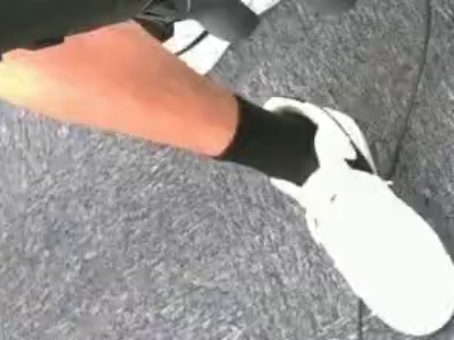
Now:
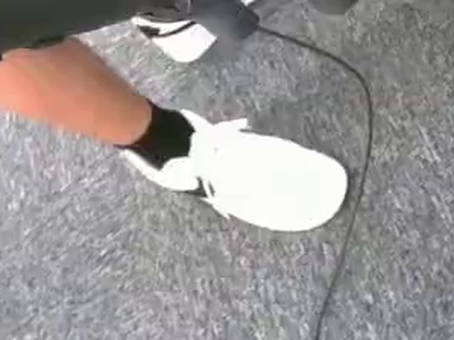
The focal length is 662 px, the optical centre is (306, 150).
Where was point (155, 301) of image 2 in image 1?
[209, 212]
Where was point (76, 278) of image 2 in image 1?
[130, 196]
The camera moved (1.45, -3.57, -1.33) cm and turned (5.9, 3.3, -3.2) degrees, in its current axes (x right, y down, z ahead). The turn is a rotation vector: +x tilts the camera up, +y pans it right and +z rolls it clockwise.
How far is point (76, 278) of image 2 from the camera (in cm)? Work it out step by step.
In image 1: (130, 196)
Lens distortion: small
Without the rotation = (130, 196) rotated by (-5.9, -3.3, 3.2) degrees = (82, 255)
Parallax in y = 255 - 278 = -23 px
Pixels from centre = 255 - 150 = 105 px
Depth = (focal length * move down - pixels from centre * move ahead) / parallax = (662 * (-3.57) - 105 * (-1.33)) / (-23) = (-2363.34 - (-139.65)) / (-23) = -2223.69 / (-23) = 96.7 cm
